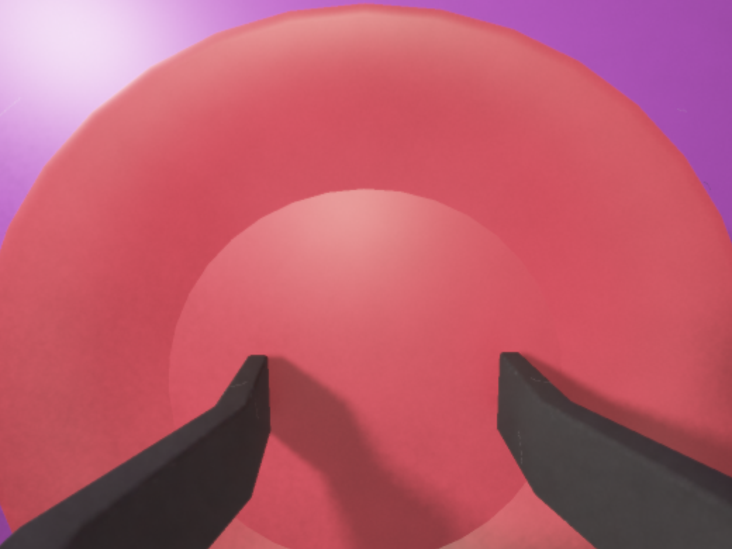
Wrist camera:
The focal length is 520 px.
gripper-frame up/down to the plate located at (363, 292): 2.8 cm up
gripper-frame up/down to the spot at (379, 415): 1.0 cm down
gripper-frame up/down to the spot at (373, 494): 3.6 cm down
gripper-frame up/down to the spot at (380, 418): 1.1 cm down
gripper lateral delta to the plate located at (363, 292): 0.6 cm left
